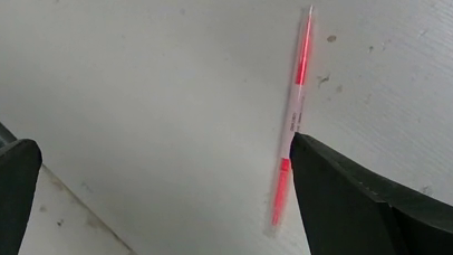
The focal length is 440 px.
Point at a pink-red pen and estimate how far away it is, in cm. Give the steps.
Location: (292, 121)
Endpoints: (274, 226), (310, 7)
Size in pixels = sqrt((310 - 274)**2 + (226 - 7)**2) = 222 px
Physical size ~ 14.6 cm
Distance from the camera = focal length * physical size / size in pixels = 440 * 14.6 / 222 = 28.9 cm
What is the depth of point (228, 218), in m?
0.302
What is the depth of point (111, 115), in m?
0.340
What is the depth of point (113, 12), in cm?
34.5
